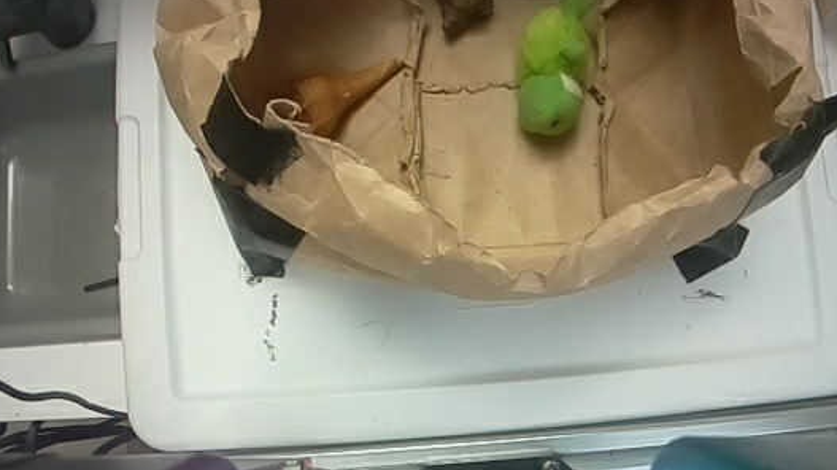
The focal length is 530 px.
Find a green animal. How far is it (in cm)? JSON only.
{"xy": [555, 42], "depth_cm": 25.5}
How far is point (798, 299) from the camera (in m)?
0.280
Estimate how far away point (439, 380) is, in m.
0.281
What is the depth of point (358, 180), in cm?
16.5
